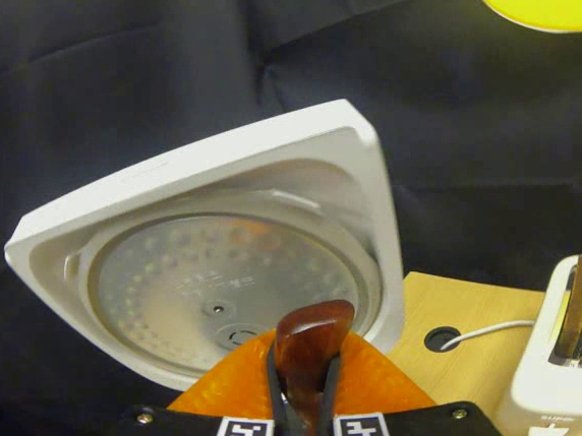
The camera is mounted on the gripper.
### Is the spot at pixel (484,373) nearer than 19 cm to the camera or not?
No.

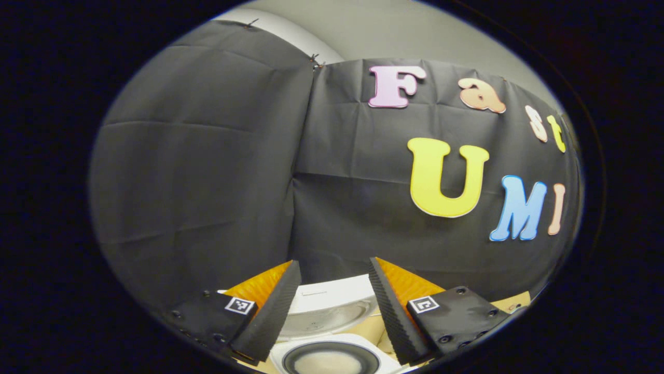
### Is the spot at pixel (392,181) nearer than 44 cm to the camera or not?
No.

